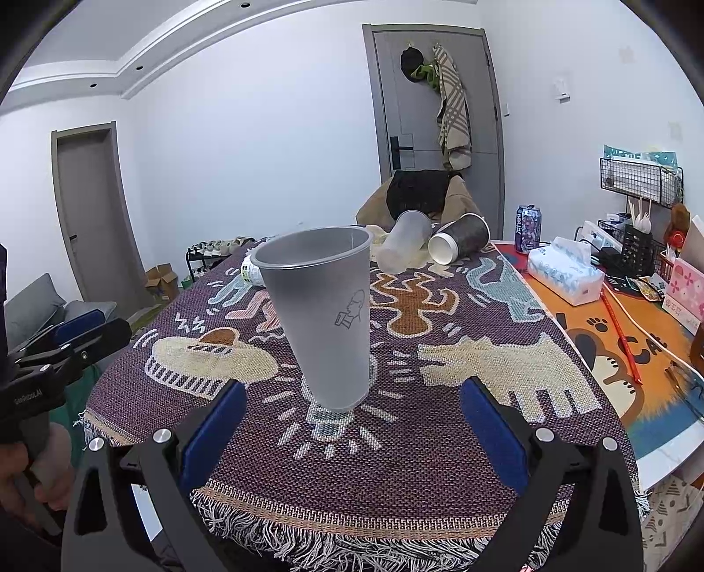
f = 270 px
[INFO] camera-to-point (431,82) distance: 1286 mm
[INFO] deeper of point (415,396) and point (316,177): Point (316,177)
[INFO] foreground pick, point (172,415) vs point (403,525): Point (403,525)
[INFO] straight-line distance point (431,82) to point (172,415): 2029 mm
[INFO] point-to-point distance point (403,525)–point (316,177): 1982 mm
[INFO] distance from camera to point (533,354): 257 mm
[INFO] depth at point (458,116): 1315 mm
